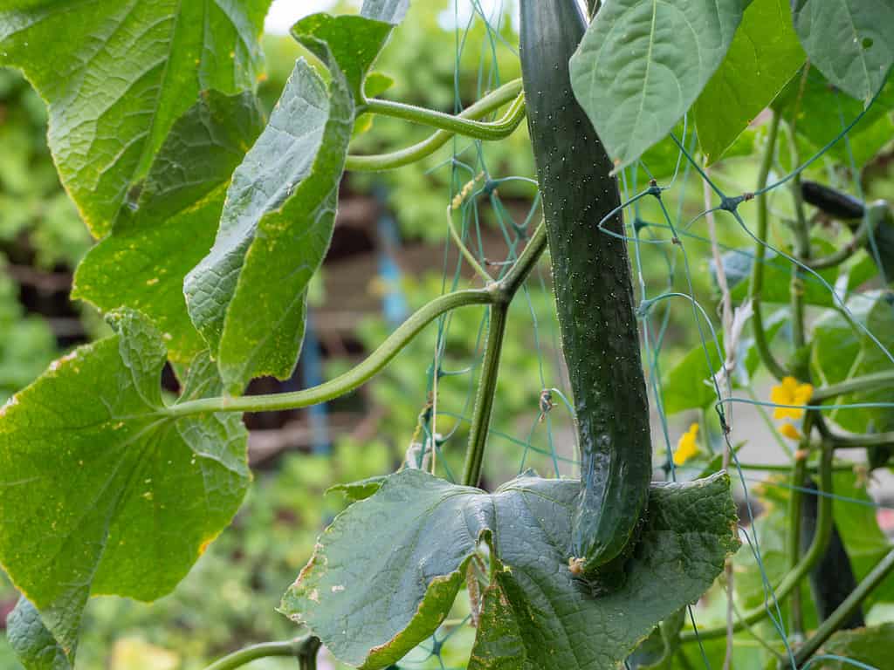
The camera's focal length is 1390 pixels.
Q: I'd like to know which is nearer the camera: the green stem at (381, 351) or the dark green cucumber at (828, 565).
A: the green stem
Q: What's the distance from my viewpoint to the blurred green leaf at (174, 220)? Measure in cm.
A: 85.5 centimetres
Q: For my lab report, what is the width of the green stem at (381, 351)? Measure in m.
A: 0.010 metres
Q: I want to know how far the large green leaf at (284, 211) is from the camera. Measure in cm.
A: 61.1 centimetres
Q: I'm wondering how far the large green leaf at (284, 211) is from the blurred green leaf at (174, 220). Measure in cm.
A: 26.2 centimetres
